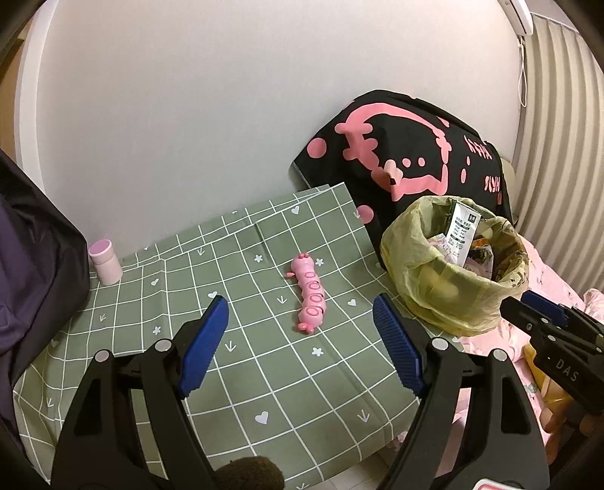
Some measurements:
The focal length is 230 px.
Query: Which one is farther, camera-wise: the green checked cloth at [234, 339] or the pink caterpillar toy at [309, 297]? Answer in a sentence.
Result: Measured from the camera, the farther of the green checked cloth at [234, 339] and the pink caterpillar toy at [309, 297] is the pink caterpillar toy.
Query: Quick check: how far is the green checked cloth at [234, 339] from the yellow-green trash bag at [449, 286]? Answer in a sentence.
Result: Going straight from the green checked cloth at [234, 339] to the yellow-green trash bag at [449, 286] covers 29.0 cm.
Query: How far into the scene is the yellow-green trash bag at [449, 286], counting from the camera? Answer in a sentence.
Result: The yellow-green trash bag at [449, 286] lies at roughly 26.2 cm from the camera.
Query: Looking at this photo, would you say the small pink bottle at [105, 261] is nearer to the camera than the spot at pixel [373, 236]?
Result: yep
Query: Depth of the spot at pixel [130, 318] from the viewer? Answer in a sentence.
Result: The z-distance from the camera to the spot at pixel [130, 318] is 25.9 cm.
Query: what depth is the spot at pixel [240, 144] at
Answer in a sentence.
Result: The spot at pixel [240, 144] has a depth from the camera of 37.5 cm.
